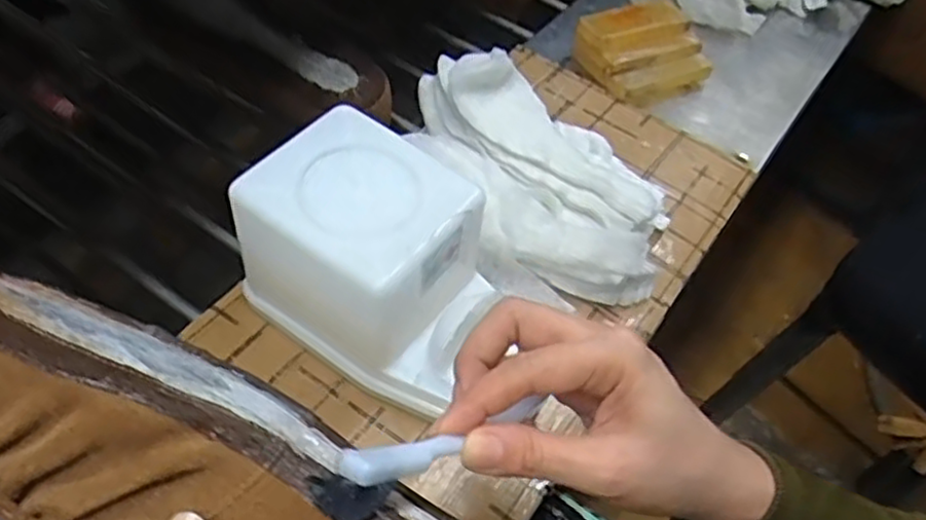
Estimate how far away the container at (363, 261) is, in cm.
41.7
